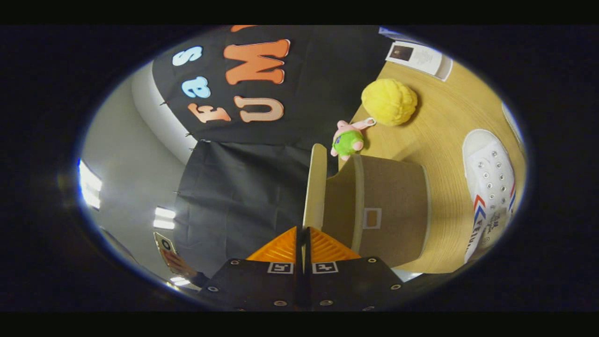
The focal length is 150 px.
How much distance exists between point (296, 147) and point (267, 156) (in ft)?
0.782

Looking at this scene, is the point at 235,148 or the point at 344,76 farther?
the point at 235,148

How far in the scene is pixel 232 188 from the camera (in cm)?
100.9

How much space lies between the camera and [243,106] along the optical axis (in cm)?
77.5

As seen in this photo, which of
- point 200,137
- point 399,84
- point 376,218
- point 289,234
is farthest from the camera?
point 200,137

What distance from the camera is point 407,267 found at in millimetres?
206

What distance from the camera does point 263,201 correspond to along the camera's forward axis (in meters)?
1.016

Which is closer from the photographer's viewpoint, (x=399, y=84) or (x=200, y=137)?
(x=399, y=84)

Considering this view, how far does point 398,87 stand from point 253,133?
0.988 m

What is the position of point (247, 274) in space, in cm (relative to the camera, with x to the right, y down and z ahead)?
(-3.0, 6.0, 6.0)

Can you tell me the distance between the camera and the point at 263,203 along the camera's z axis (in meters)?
1.011

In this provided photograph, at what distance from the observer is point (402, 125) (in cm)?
32.3

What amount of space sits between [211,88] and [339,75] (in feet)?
2.244

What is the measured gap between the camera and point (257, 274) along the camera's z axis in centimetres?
6.1

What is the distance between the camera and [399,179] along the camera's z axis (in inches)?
7.85

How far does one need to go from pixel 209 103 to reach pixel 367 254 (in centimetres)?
106.3

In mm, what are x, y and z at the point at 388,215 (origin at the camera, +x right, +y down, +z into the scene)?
(113, 62, 177)
